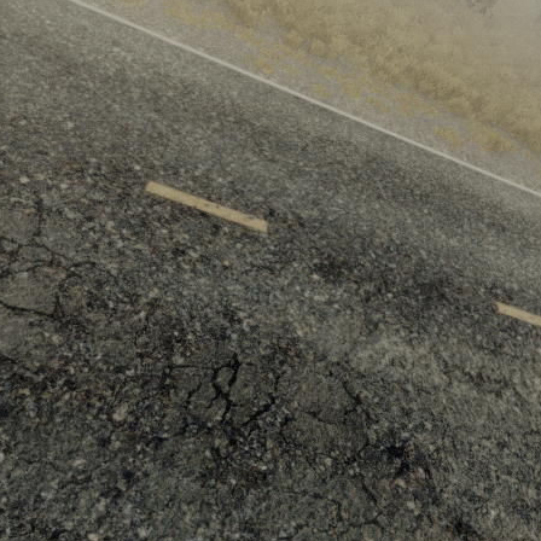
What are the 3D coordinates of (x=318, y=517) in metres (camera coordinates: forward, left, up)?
(3.34, -0.37, -2.01)

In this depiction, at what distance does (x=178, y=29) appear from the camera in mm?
7019

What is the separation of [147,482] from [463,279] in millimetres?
4800

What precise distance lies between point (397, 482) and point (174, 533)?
81.1 inches

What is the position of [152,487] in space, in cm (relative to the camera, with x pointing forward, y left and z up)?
(296, 90, -163)

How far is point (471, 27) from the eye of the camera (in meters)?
13.5

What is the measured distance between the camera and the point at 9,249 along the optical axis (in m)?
3.34

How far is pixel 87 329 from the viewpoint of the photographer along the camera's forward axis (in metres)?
3.29

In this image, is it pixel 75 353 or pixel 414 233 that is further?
pixel 414 233

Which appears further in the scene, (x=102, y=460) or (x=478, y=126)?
(x=478, y=126)

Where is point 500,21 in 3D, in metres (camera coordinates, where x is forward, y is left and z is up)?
(16.10, -9.40, 10.29)

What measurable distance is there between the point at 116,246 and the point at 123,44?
13.0 ft

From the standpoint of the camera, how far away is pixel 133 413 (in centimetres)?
313

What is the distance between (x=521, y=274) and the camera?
6381 mm

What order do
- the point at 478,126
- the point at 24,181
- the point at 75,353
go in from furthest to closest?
1. the point at 478,126
2. the point at 24,181
3. the point at 75,353

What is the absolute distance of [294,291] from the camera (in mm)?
4397

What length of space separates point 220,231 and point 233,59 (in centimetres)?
451

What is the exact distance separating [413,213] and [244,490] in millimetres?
4678

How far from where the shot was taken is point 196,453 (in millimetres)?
3188

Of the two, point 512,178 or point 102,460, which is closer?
point 102,460

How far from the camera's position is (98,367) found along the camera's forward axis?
3.19 meters

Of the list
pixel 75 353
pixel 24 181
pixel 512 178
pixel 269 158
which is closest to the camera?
pixel 75 353

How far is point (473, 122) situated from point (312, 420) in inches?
362
